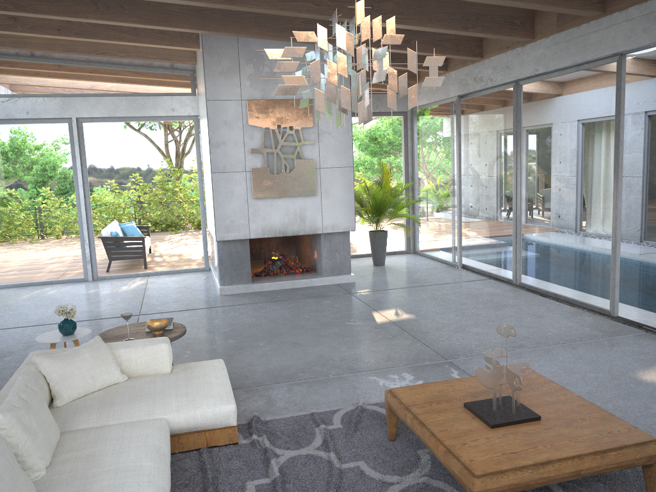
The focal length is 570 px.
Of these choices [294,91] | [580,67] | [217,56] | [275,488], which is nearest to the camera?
[294,91]

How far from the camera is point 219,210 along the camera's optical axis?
786cm

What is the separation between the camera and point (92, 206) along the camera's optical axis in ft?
30.9

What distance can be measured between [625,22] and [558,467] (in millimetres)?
4647

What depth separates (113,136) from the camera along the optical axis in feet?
30.8

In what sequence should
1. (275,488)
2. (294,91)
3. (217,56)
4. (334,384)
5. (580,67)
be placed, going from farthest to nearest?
(217,56) > (580,67) > (334,384) > (275,488) > (294,91)

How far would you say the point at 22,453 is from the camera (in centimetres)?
269

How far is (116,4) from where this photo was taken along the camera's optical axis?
21.8 ft

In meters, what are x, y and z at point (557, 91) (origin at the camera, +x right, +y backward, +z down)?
(2.72, -6.74, -1.84)

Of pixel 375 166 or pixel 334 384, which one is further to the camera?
pixel 375 166

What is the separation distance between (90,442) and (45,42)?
7.35 metres

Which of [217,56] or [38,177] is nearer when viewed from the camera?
[217,56]

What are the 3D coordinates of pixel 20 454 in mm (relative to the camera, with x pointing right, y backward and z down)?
(-1450, -2681, 984)

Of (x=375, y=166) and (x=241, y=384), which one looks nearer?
(x=241, y=384)

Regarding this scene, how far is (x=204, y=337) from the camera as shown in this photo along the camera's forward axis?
6.02 meters

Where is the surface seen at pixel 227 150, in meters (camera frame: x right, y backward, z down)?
(-1.38, -7.79, -1.30)

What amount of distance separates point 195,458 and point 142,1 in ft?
18.0

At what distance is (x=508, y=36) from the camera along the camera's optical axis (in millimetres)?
6722

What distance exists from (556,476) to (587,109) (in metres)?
4.82

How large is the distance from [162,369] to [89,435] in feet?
3.40

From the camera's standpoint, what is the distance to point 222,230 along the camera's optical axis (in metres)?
7.91

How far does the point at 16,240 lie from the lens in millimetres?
9196

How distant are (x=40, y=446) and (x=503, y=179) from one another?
6.75m
